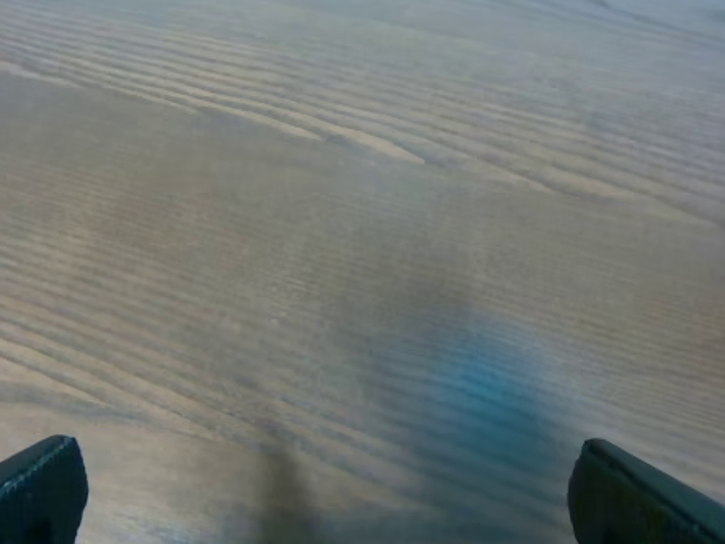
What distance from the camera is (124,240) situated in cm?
25.0

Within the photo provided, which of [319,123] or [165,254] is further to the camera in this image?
[319,123]

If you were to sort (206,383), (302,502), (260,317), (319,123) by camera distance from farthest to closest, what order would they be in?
1. (319,123)
2. (260,317)
3. (206,383)
4. (302,502)

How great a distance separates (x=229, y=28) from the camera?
0.372 metres

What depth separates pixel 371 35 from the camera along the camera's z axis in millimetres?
381

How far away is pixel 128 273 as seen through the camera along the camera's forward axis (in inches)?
9.43

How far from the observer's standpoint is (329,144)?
0.306 meters

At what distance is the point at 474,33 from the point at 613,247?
20.5cm

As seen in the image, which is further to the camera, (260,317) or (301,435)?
(260,317)

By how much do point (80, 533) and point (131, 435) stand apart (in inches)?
1.43

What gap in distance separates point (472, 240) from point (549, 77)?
0.542 feet

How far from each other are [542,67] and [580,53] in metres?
0.040

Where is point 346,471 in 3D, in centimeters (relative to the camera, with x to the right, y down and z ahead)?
(-0.6, 7.5, 19.8)

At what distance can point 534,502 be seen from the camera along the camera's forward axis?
19.9 centimetres

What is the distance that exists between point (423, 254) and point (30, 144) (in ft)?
0.742

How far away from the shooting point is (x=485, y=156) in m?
0.312

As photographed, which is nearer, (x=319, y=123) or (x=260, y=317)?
(x=260, y=317)

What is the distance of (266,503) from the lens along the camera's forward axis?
18.7cm

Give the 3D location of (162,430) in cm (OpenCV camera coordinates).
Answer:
(-7.7, 6.1, 19.9)

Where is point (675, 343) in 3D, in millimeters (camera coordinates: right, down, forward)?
(140, 32, 247)

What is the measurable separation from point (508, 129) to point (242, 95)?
16.5 centimetres

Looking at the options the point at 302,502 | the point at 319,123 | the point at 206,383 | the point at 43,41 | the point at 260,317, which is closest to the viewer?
the point at 302,502

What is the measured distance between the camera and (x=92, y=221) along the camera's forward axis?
25.6cm
